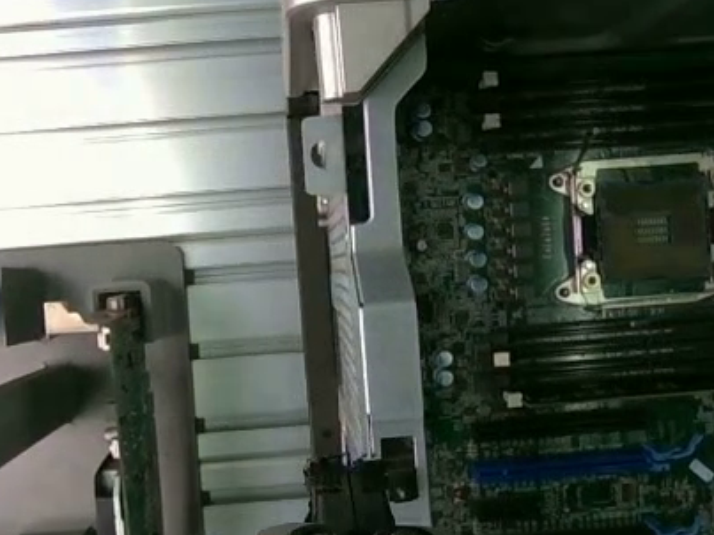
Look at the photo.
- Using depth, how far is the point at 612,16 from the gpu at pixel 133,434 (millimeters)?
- Approximately 274 millimeters.
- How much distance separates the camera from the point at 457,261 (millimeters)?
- Approximately 358 millimeters.
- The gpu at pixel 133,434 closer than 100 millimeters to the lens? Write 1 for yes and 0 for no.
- 0
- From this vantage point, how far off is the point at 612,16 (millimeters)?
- Approximately 306 millimeters.
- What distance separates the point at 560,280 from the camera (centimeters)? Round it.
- Approximately 36 centimeters.
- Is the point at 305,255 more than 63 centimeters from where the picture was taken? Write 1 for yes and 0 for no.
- 0
